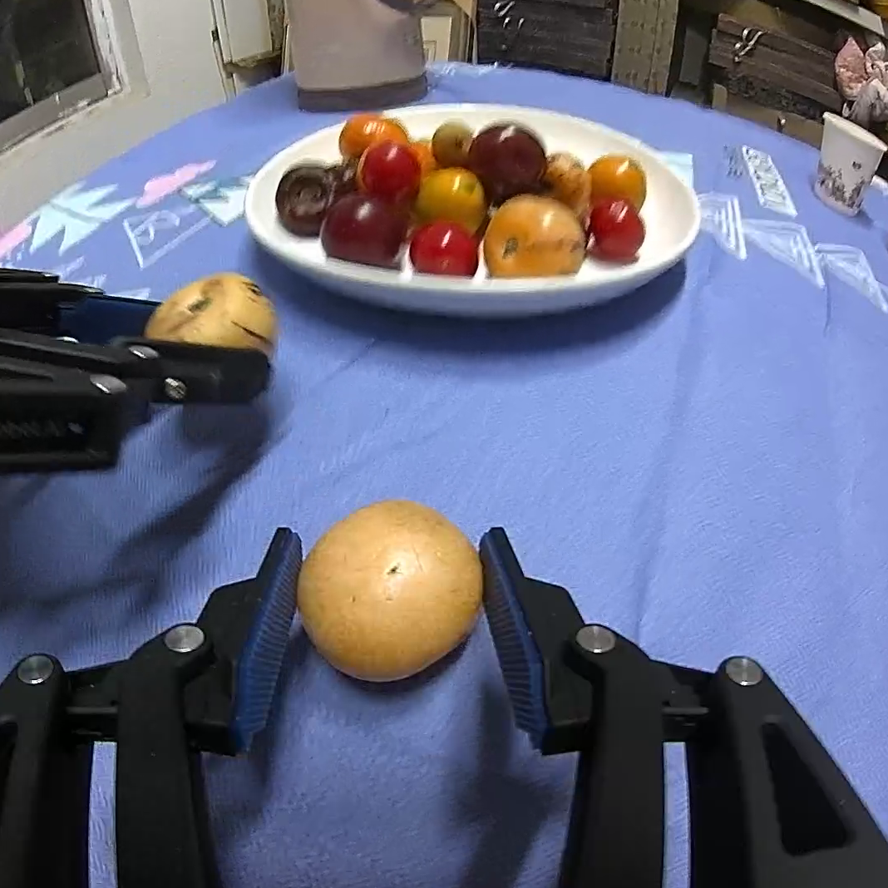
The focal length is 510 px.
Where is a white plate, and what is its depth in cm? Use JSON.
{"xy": [670, 212], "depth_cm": 23.8}
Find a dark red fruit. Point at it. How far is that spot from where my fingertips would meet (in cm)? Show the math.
Where the fingertips would meet: pixel (391, 557), depth ~ 12.9 cm
Dark red fruit: pixel (439, 249), depth ~ 20.8 cm
Forward = object depth - fingertip depth = 20.8 - 12.9 = 7.9 cm
Right of the fingertips ~ 2.1 cm
Down from the fingertips ~ -10.7 cm
Distance = sqrt(forward**2 + right**2 + down**2) = sqrt(7.9**2 + 2.1**2 + (-10.7)**2) = 13.5 cm
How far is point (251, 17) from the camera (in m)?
1.260
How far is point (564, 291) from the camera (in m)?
0.181
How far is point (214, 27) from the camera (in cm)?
118.8
